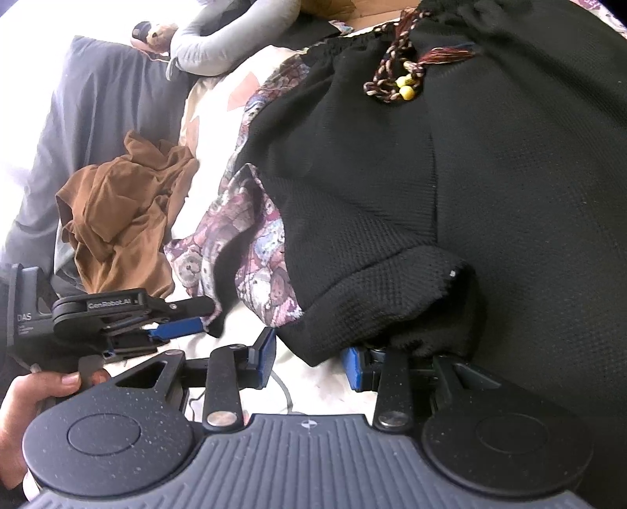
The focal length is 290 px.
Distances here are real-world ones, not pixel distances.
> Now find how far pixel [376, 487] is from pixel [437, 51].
approx. 22.7 centimeters
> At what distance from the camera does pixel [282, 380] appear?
approx. 17.2 centimeters
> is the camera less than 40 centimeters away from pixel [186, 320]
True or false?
true
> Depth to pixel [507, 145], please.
approx. 10.9 centimeters
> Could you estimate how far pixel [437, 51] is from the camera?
approx. 14.7 centimeters
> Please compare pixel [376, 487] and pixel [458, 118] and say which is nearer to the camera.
pixel [376, 487]
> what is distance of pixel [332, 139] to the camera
approx. 20.4 centimeters
